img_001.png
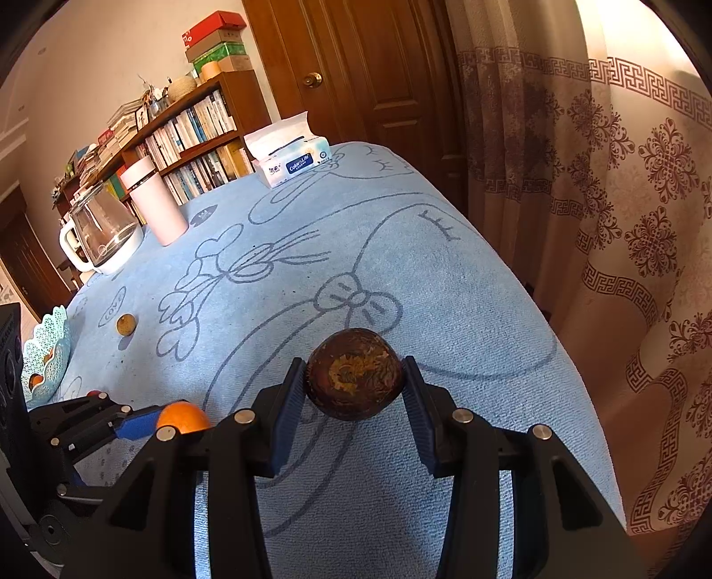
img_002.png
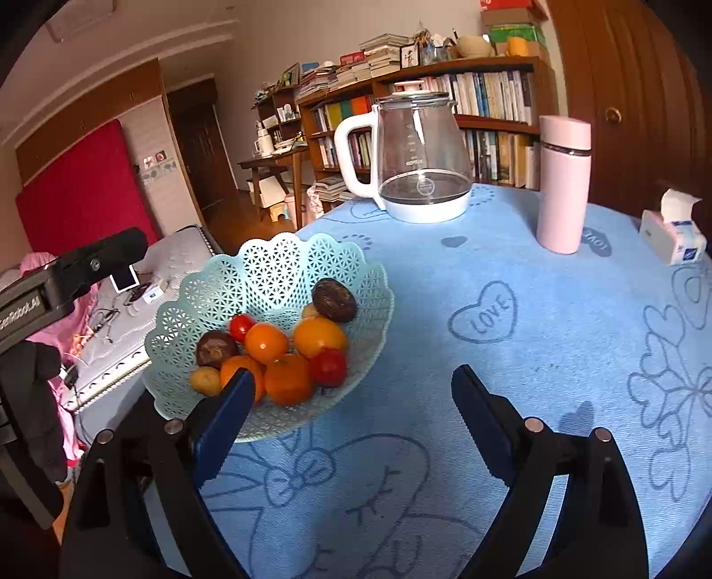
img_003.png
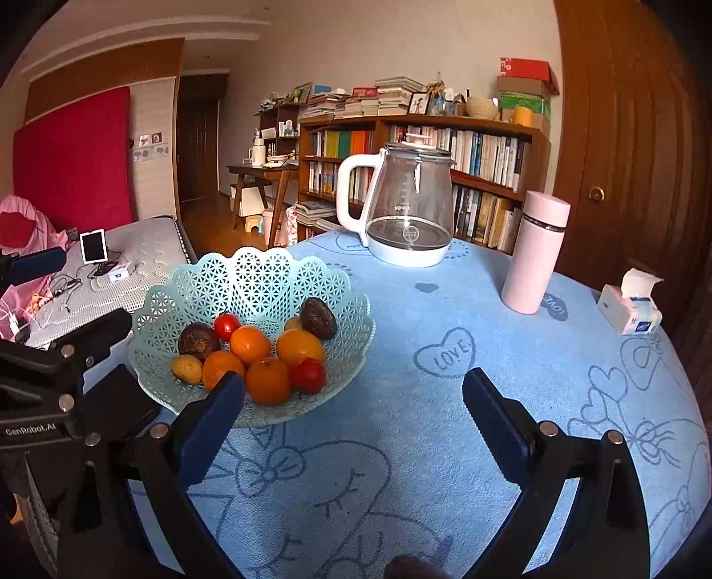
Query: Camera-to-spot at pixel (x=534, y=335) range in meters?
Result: 0.285 metres or so.
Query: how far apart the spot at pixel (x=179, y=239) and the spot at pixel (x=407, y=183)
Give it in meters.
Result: The distance is about 1.670 metres.
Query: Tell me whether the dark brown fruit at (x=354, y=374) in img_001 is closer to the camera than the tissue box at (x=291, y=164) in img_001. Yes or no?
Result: Yes
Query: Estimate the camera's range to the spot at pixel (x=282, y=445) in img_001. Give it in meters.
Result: Roughly 0.074 metres.
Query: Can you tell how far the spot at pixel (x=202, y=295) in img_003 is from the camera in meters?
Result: Looks like 0.265 metres.
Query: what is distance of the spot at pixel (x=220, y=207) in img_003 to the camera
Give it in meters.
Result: It's about 3.860 metres away.
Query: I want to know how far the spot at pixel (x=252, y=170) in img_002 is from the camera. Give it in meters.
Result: Maybe 2.679 metres.
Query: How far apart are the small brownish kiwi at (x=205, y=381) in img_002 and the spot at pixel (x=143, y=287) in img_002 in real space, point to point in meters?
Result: roughly 1.555 metres
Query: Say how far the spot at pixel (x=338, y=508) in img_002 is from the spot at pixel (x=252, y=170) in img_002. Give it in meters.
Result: It comes to 3.168 metres.
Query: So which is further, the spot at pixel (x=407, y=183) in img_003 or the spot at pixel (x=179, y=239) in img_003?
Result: My answer is the spot at pixel (x=179, y=239) in img_003.
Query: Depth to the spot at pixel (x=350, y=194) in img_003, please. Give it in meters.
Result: 1.675 metres from the camera.
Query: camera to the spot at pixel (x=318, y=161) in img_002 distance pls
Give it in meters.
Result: 1.869 metres or so.
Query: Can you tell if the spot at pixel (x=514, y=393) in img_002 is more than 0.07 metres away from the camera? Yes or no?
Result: Yes
